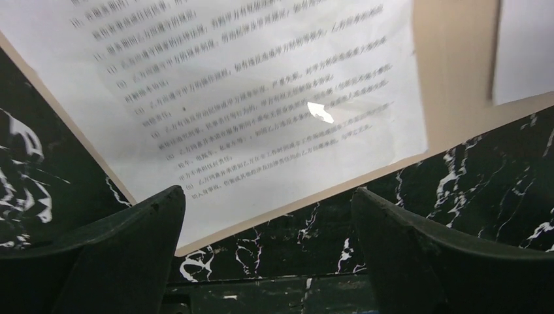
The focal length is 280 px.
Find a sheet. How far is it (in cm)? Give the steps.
Position in the image: (248, 98)
Endpoints: (76, 124), (422, 124)
Apparent span = 422 - 76 = 346 px
Actual span ≈ 22.9 cm
Depth = focal length * actual span / apparent span = 280 * 22.9 / 346 = 18.5 cm
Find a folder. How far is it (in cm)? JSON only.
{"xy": [451, 65], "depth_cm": 18.3}
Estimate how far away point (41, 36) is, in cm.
14.6
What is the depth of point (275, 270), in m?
0.255
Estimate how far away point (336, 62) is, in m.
0.172
